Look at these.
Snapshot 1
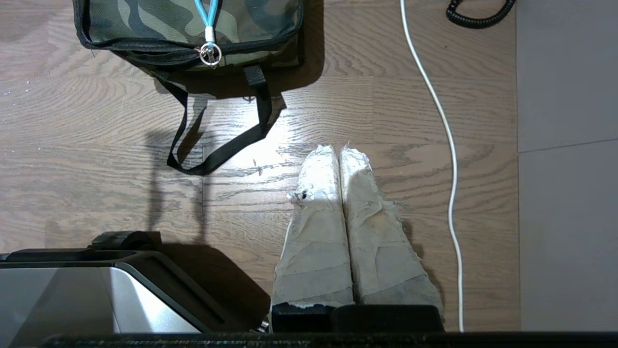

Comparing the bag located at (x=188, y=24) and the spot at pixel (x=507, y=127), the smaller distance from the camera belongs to the bag located at (x=188, y=24).
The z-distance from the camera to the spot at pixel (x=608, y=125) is 15.7 inches.
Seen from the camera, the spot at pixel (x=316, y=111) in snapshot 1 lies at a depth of 23.4 inches.
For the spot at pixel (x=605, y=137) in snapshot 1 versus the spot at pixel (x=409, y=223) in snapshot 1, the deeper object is the spot at pixel (x=409, y=223) in snapshot 1.
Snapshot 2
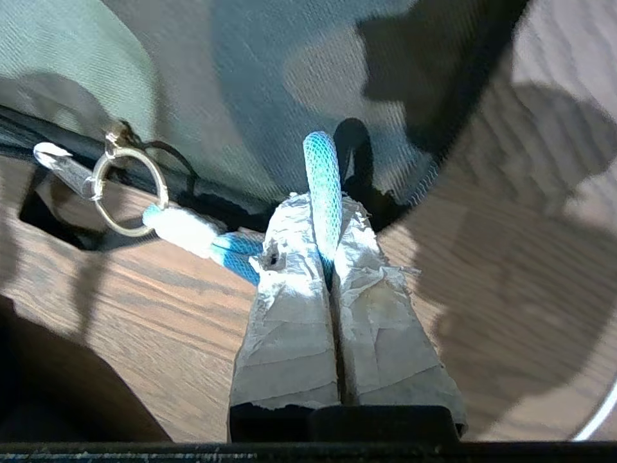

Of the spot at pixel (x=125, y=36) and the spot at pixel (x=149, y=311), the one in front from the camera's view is the spot at pixel (x=125, y=36).
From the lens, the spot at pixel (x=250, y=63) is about 5.5 inches away.
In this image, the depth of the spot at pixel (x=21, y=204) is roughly 14.2 inches.
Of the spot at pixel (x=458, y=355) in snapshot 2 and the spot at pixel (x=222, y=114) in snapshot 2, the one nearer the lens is the spot at pixel (x=222, y=114) in snapshot 2.
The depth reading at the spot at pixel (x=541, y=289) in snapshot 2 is 13.2 inches.
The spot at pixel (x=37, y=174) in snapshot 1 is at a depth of 24.0 inches.
